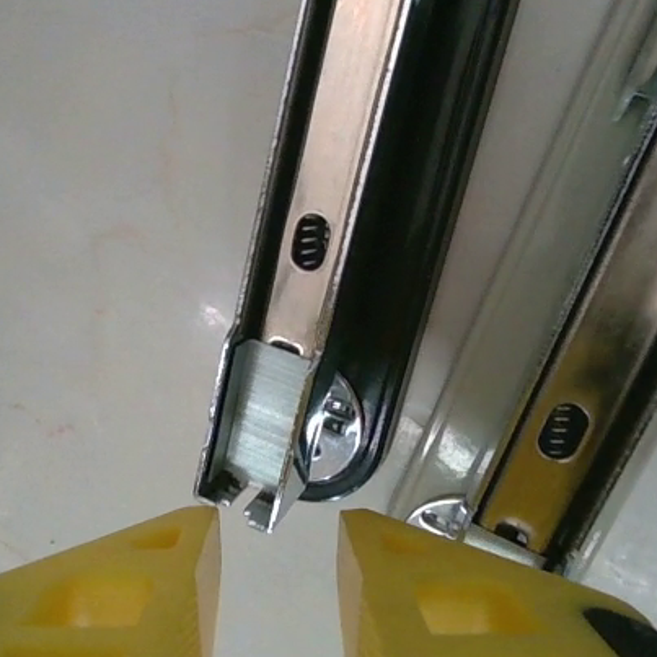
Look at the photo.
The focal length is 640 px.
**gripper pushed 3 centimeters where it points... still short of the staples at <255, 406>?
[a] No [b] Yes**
a

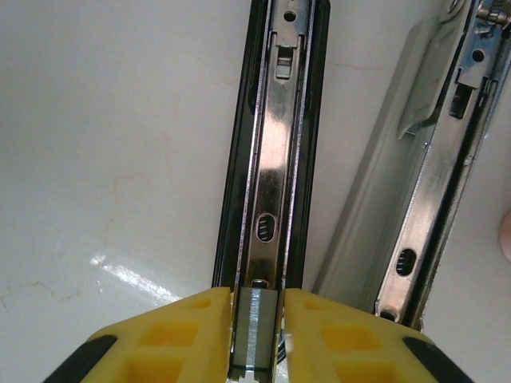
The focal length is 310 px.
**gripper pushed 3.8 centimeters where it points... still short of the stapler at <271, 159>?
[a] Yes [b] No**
b

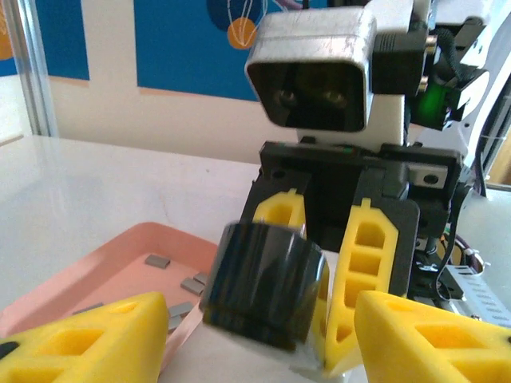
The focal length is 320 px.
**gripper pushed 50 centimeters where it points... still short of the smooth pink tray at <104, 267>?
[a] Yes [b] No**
b

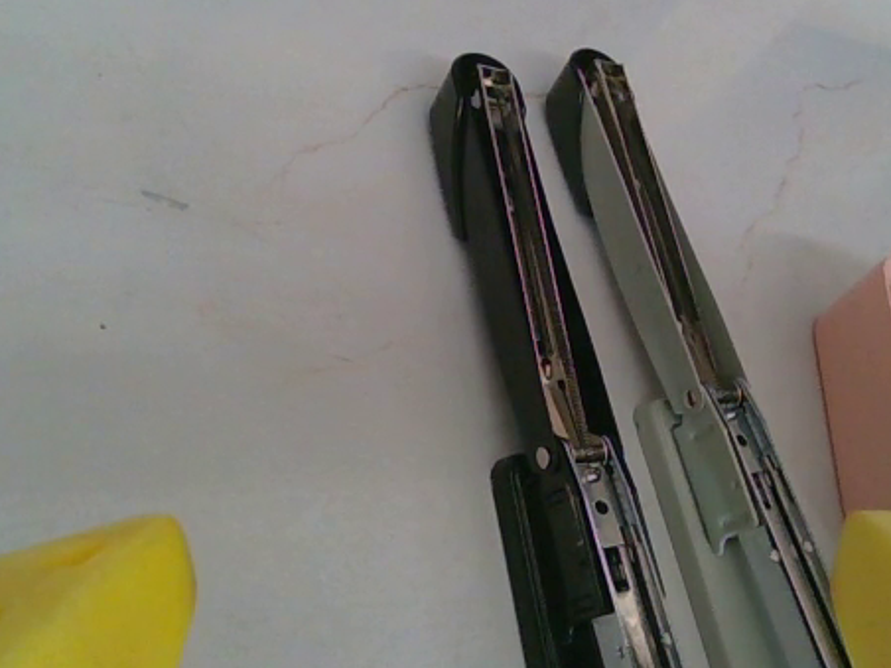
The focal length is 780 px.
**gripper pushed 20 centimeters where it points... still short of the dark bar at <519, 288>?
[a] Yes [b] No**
b

